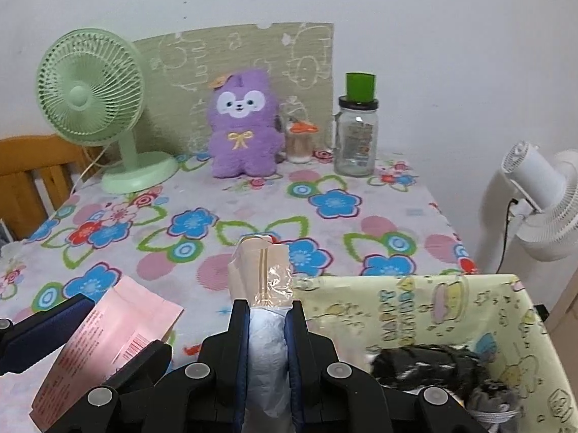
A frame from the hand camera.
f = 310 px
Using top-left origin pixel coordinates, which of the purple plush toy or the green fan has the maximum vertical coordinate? the purple plush toy
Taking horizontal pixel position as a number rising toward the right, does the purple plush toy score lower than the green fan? no
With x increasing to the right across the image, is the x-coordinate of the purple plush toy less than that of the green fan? no
